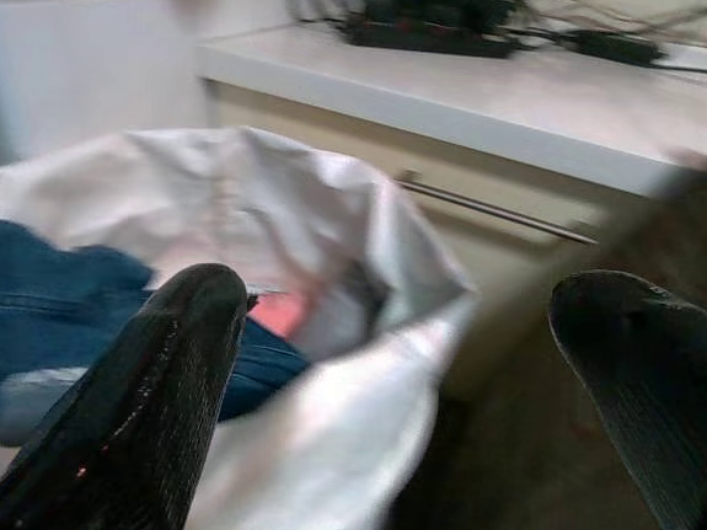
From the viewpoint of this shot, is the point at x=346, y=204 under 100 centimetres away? yes
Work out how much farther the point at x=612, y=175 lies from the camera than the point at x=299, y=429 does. 21.9 centimetres
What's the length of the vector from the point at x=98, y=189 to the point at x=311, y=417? 30.0 centimetres
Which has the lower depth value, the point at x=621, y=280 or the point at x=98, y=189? the point at x=621, y=280
